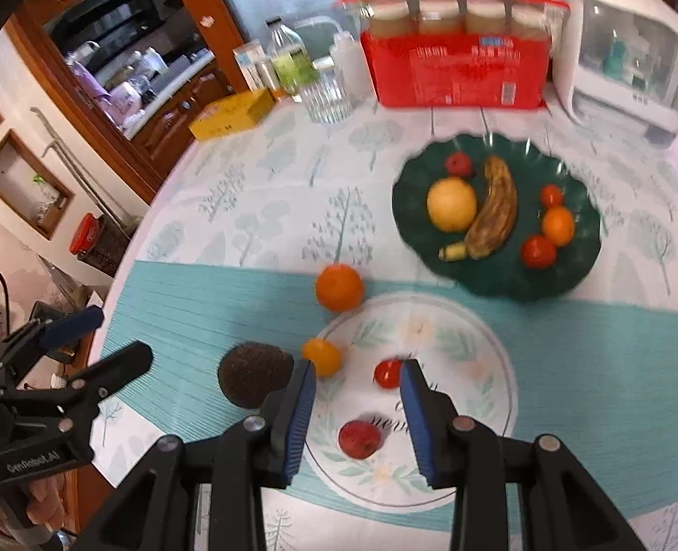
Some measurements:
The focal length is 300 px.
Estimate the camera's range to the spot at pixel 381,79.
~386 millimetres.

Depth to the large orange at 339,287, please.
~267 millimetres.

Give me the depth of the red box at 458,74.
~338 millimetres.

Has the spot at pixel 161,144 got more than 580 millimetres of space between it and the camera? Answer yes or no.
Yes.

